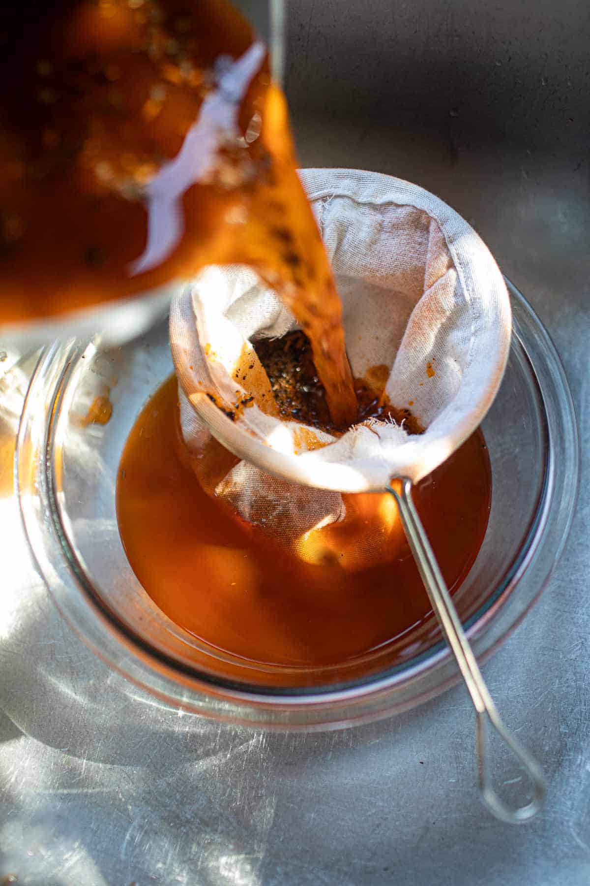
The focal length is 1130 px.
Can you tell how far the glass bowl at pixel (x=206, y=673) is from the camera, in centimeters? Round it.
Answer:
42 cm.
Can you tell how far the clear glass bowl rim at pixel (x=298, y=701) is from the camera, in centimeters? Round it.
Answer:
41 cm.
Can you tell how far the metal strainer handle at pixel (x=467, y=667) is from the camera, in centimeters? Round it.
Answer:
38 cm.
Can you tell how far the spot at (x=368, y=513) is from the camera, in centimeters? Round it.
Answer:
46 cm.
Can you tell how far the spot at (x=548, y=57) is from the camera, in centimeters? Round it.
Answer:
50 cm.
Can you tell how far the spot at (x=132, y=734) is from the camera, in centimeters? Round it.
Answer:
45 cm.
